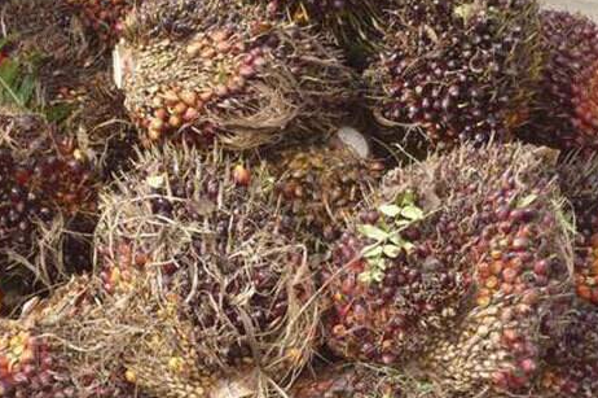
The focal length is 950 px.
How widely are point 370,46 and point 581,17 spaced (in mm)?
671

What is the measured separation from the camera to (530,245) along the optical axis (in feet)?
5.45

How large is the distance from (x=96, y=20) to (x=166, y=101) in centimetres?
61

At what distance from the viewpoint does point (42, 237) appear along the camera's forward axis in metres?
1.92

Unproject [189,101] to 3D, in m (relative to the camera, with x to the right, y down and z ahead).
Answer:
(-0.21, -0.19, 1.86)

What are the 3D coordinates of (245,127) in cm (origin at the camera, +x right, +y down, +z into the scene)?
(-11, -14, 186)

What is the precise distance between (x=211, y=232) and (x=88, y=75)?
0.77 metres

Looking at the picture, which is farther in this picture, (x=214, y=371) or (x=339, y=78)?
(x=339, y=78)

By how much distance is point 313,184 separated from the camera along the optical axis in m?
1.92

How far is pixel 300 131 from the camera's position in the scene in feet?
6.45

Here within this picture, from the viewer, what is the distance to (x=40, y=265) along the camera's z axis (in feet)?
6.31

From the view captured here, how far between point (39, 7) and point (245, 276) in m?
1.26

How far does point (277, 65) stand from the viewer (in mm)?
1872

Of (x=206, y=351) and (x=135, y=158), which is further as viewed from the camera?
(x=135, y=158)

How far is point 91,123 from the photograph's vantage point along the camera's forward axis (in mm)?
2064

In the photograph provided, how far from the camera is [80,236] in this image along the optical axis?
77.9 inches

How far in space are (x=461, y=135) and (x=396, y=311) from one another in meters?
0.46

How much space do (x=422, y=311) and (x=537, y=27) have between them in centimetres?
72

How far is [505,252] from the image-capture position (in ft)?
5.44

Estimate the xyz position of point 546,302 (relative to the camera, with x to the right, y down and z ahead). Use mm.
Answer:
(426, 178, 1634)
